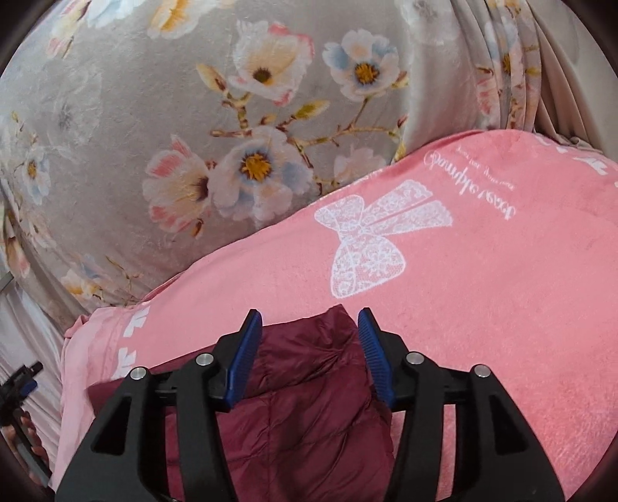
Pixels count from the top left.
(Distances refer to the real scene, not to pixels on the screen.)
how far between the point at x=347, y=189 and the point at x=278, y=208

16.4 cm

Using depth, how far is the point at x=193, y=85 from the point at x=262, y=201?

30.0 cm

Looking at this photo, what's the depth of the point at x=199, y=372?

6.7 cm

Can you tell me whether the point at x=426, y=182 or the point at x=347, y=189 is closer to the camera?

the point at x=426, y=182

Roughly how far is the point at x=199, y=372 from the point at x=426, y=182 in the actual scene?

48.0 cm

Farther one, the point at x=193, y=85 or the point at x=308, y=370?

the point at x=193, y=85

